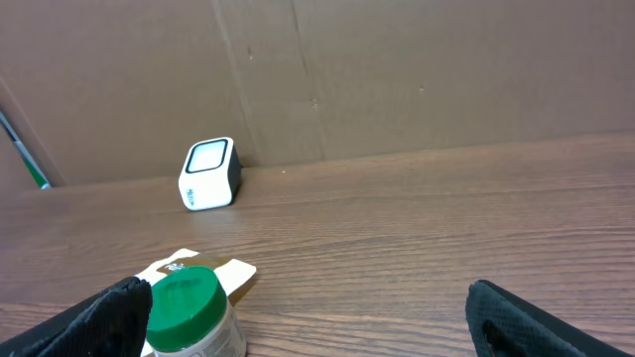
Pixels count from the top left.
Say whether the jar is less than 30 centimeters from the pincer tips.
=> Yes
